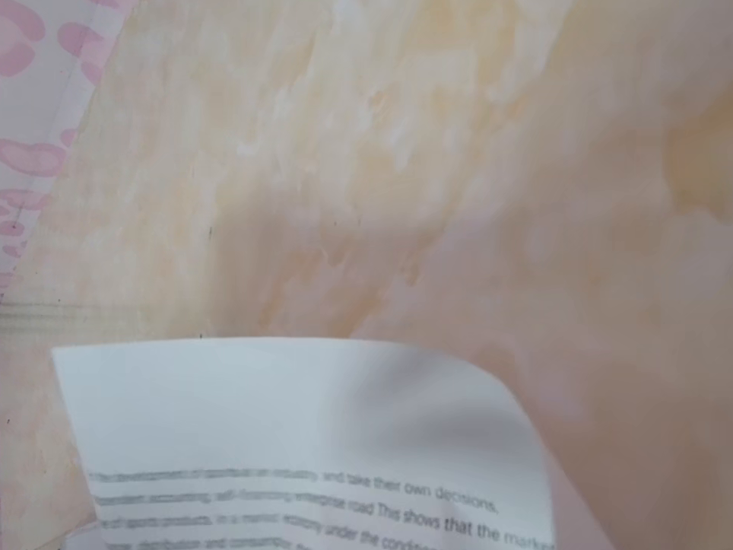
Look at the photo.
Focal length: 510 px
distance camera the spot at pixel (597,132)
Use inches. Round it.
Answer:
Looks like 4 inches.
What's the distance to the spot at pixel (39,431) from the camera position, in inches? Round it.
Answer:
It's roughly 21 inches from the lens.
Quick one: depth of the spot at pixel (548,57), in inches? Round it.
Answer:
Close to 5 inches.
